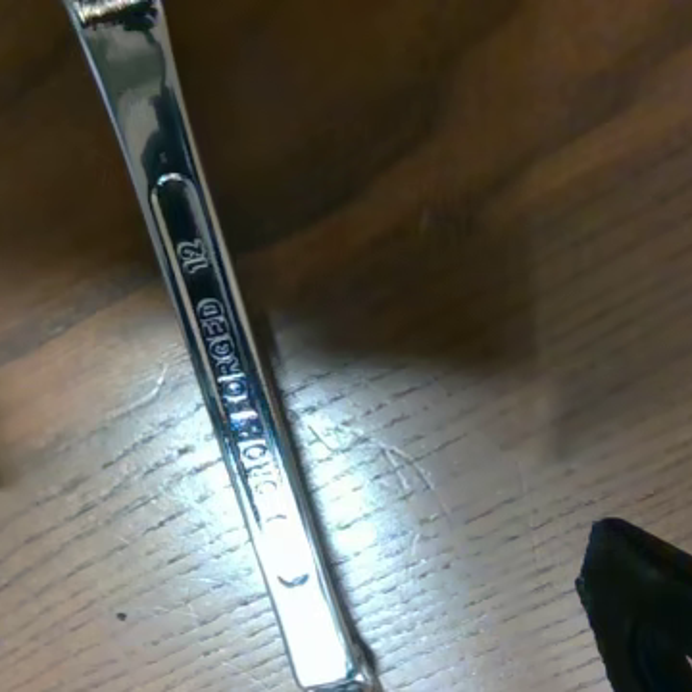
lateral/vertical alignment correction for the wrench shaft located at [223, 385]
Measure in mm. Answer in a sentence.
Correction is 9 mm to the left and 24 mm up.
